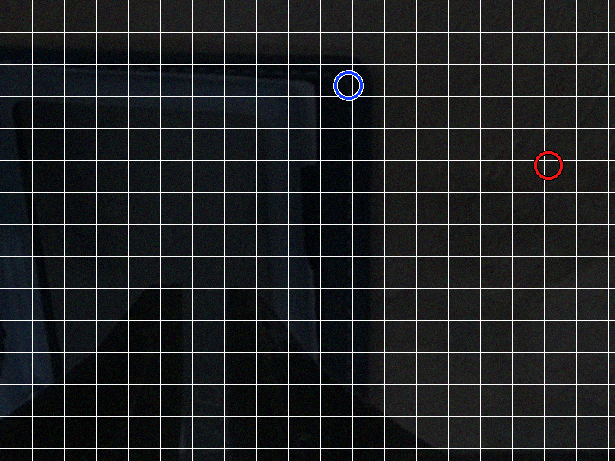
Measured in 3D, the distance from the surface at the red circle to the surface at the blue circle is 38 mm.
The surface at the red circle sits 163 mm from the camera.
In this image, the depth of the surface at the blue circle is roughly 165 mm.
